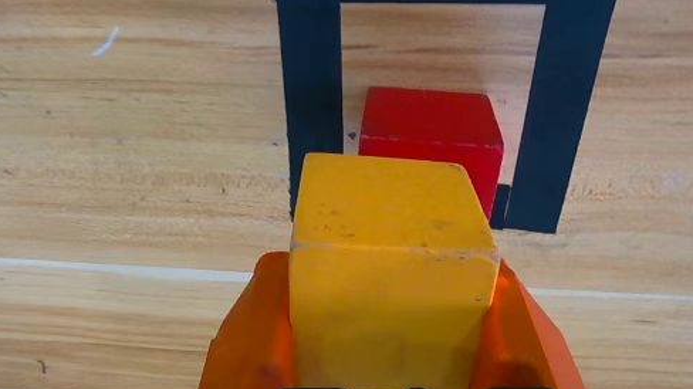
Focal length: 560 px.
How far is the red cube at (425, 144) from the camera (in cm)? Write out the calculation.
Actual size ≈ 4.0 cm
Edge pixels: (360, 131), (502, 160)
Size in pixels = √((502 − 360)² + (160 − 131)²) = 145 px
Depth = focal length × actual size ÷ size in pixels = 560 × 4.0 ÷ 145 = 15.4 cm
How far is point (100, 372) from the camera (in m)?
0.284
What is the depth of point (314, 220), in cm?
11.9
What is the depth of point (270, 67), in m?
0.185
